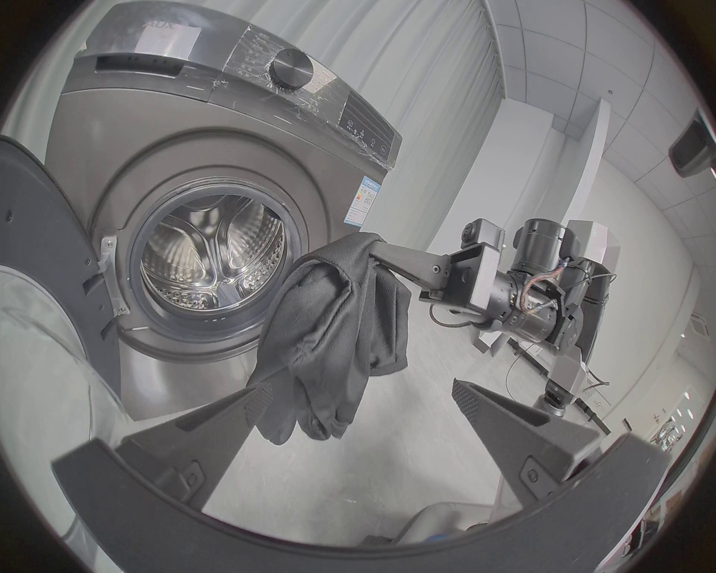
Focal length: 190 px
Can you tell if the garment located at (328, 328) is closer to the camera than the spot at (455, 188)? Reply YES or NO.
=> YES
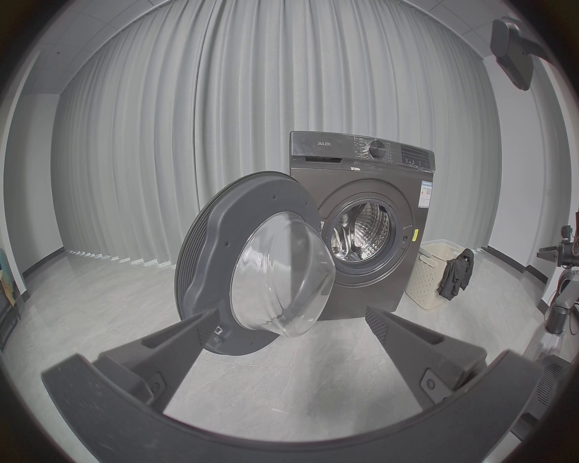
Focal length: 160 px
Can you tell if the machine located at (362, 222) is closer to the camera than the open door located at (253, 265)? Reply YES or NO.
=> NO
